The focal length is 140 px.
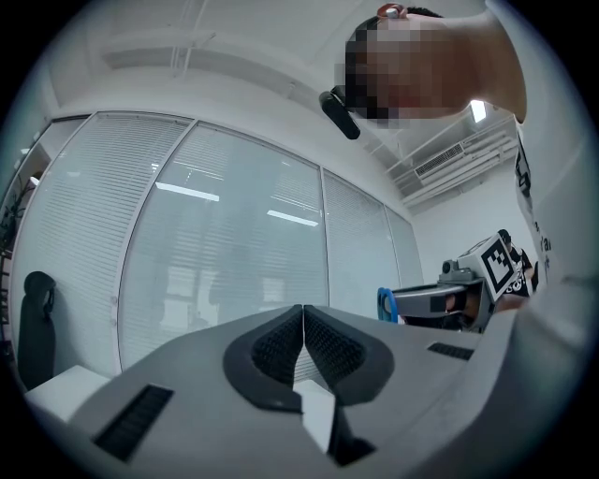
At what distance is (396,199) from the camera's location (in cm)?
200.9

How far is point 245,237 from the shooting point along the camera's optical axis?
0.665 metres

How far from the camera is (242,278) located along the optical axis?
601mm

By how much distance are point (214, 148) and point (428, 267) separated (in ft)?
9.767

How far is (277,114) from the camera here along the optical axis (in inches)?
43.98

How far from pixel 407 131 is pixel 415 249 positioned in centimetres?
182.9

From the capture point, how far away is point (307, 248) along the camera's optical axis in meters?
0.830

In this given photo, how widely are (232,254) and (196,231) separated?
198 mm

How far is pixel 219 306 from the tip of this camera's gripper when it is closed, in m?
0.582

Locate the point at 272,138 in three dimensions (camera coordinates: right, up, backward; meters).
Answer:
(-0.216, 0.770, -0.969)

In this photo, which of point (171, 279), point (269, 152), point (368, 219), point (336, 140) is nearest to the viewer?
point (171, 279)

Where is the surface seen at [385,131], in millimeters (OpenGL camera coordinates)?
(1200, 1500, -1551)

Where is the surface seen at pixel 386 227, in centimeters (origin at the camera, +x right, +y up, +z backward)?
(98.2, 10.5, -147.9)

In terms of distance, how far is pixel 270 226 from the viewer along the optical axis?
75.0cm

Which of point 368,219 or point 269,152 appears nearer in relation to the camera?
point 269,152

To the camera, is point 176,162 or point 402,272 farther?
point 402,272

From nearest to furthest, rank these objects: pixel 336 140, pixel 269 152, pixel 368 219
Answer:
pixel 269 152 < pixel 368 219 < pixel 336 140

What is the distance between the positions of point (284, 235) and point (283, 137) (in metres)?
0.861

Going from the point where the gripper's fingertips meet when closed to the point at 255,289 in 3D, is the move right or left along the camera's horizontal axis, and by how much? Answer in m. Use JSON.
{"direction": "left", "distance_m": 0.213}

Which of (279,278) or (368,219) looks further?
(368,219)

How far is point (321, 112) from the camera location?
5.087 feet

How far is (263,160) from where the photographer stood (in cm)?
86.7

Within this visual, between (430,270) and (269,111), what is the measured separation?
3001 mm

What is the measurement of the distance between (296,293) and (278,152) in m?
0.980

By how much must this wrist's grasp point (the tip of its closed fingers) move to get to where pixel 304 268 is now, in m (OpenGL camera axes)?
(0.016, -0.122, -0.671)

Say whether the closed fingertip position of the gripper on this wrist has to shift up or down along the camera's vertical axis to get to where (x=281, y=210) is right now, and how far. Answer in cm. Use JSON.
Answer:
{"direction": "up", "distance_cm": 21.2}

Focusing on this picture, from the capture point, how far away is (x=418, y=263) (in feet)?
6.001
